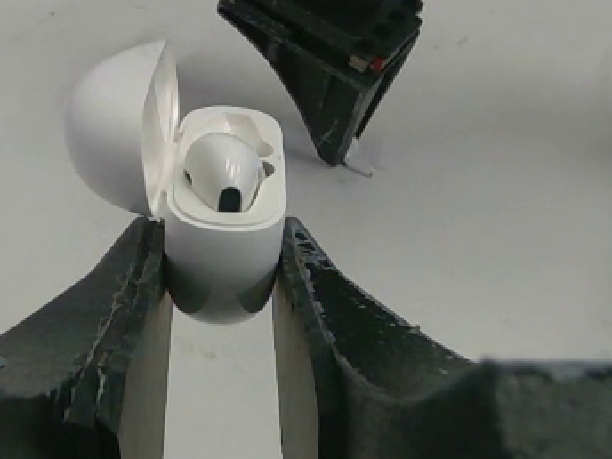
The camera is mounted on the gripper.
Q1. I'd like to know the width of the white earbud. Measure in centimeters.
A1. 1.4

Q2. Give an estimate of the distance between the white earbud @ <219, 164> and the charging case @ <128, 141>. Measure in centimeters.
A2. 1.5

